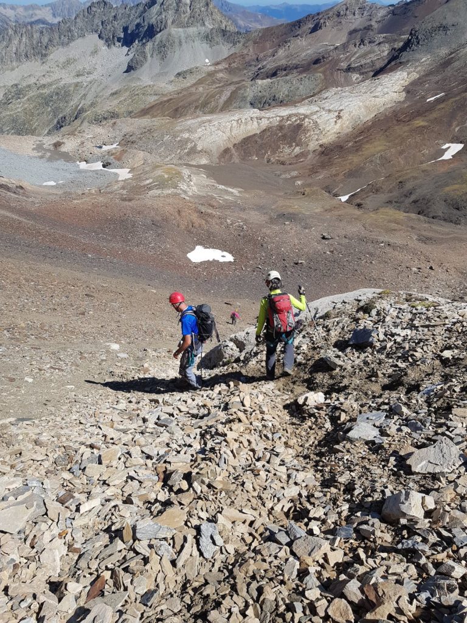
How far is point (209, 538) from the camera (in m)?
4.465
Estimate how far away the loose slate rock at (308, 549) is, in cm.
410.9
